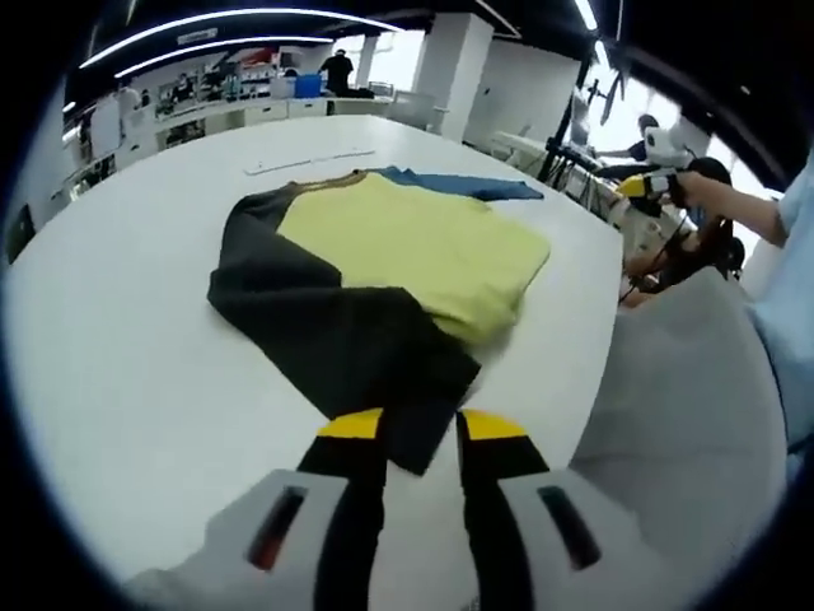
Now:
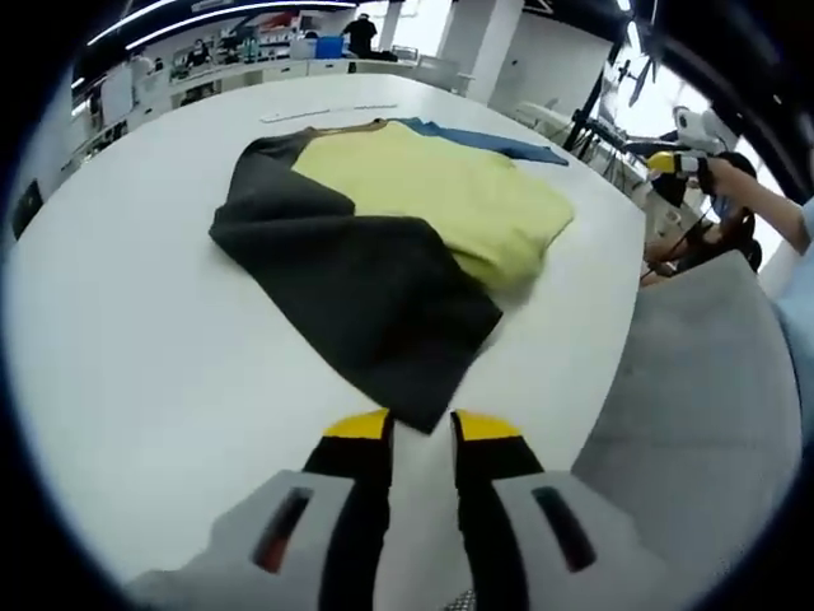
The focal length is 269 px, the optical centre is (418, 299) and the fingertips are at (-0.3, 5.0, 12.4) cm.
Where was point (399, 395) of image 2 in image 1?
[389, 444]
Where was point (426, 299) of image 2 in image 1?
[409, 361]
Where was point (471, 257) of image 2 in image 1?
[447, 319]
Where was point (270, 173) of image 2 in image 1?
[258, 237]
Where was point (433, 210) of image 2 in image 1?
[411, 274]
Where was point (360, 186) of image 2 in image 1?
[343, 251]
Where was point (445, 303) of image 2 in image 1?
[427, 364]
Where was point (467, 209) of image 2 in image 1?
[443, 266]
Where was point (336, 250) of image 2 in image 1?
[326, 320]
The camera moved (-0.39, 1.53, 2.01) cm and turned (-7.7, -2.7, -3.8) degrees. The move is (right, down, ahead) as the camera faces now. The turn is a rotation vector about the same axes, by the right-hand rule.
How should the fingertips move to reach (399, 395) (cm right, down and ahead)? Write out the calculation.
In image 1: (389, 444)
Lens distortion: too large to triangulate
Depth: about 13.0 cm
Right of the camera: about -0.9 cm
Down from the camera: about 4.9 cm
Offset = (right, down, depth) - fingertips = (-0.9, 4.9, 13.0) - (-0.3, 5.0, 12.4) = (-0.6, -0.1, 0.6) cm
Between the fingers? maybe
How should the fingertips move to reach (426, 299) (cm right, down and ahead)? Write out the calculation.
In image 1: (409, 361)
Lens distortion: small
With the camera's turn undone = (409, 361) rotated by (7.7, 2.7, 3.8) degrees = (419, 324)
Shift in y = 324 - 299 = 25 px
Pixels from centre = 324 - 299 = 25 px
Depth = (focal length * move down - pixels from centre * move ahead) / shift = (269 * 1.53 - 25 * 2.01) / 25 = (411.57 - 50.25) / 25 = 361.32 / 25 = 14.5 cm
Right of the camera = (x - centre x) * depth / focal length = (426 - 418) * 14.5 / 269 = 0.4 cm
Down from the camera = (y - centre y) * depth / focal length = (299 - 299) * 14.5 / 269 = 0.0 cm
Offset = (right, down, depth) - fingertips = (0.4, 0.0, 14.5) - (-0.3, 5.0, 12.4) = (0.7, -5.0, 2.1) cm
Between the fingers? no
